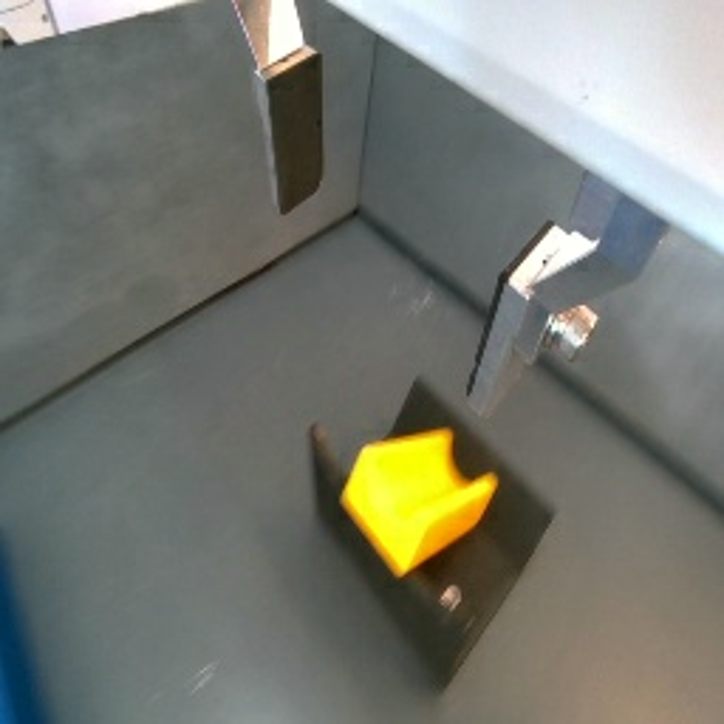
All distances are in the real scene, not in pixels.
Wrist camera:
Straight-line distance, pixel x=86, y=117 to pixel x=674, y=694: five hundred forty-two millimetres.
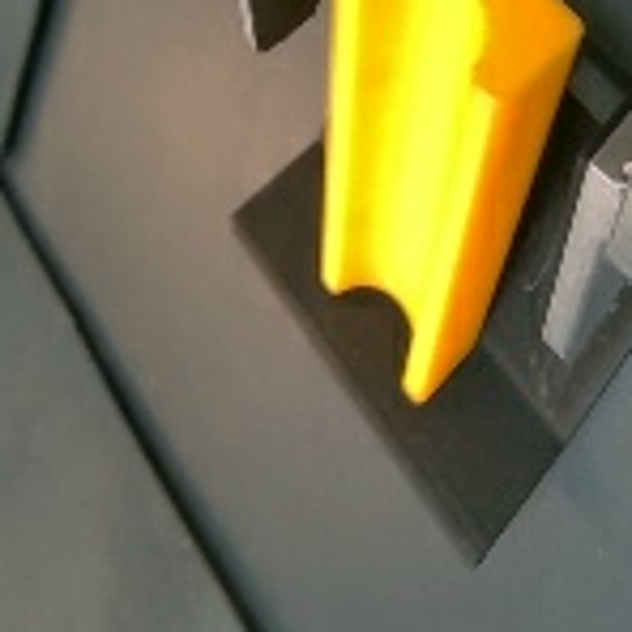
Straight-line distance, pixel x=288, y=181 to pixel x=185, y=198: seventy-nine millimetres.
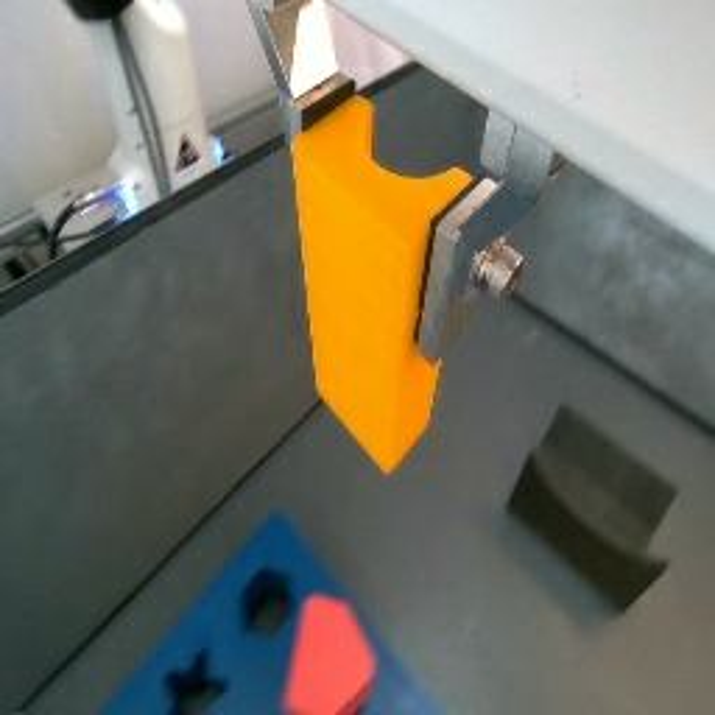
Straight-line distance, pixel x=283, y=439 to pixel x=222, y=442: seventy millimetres.
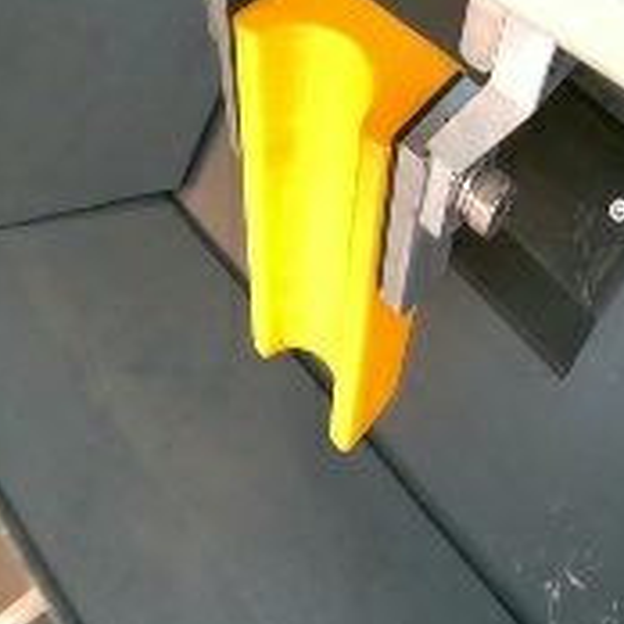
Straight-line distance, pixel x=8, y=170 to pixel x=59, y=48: eighty-seven millimetres.
